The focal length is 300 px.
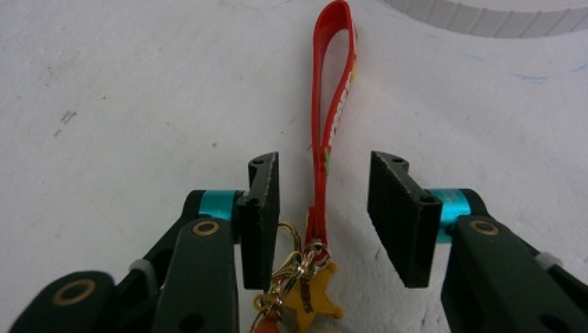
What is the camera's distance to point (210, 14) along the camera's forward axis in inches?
6.23

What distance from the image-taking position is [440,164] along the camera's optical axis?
122mm

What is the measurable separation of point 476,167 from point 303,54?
0.090 m

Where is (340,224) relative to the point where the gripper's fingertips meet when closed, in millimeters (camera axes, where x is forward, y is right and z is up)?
(9, 10, -17)

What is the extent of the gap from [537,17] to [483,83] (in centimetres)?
3.2

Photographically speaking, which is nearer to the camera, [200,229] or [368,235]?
[200,229]

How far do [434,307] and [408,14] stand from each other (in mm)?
127

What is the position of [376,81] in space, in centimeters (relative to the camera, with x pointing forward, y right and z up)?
(13.6, 3.7, 3.8)

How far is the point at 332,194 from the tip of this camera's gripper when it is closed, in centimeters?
1.5

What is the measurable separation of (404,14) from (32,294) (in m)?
0.210

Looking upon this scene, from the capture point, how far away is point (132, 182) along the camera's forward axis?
0.138 metres

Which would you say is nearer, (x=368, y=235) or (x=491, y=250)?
(x=491, y=250)

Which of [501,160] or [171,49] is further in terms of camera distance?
[171,49]

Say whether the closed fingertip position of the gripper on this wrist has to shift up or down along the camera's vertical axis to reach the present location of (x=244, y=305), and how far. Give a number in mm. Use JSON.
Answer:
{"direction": "down", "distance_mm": 45}

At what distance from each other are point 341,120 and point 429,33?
5.8 centimetres

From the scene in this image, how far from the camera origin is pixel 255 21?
0.153 meters

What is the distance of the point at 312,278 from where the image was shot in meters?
0.110

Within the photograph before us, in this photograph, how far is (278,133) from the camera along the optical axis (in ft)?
0.443

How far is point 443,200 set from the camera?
74 millimetres

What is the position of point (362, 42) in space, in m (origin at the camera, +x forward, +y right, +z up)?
(0.142, 0.033, 0.058)

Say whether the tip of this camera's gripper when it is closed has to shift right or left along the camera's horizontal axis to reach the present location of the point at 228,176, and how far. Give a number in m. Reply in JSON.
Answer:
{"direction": "left", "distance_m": 0.038}

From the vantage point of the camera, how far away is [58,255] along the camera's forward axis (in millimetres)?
133

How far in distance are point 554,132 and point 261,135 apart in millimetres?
120

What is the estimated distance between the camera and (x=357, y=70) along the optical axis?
138 mm

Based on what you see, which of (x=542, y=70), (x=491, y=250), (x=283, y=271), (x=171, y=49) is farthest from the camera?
(x=171, y=49)

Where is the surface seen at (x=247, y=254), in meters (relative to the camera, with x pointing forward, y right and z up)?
(0.073, -0.011, -0.021)

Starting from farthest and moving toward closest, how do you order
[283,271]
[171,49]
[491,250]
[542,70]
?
[171,49]
[542,70]
[283,271]
[491,250]
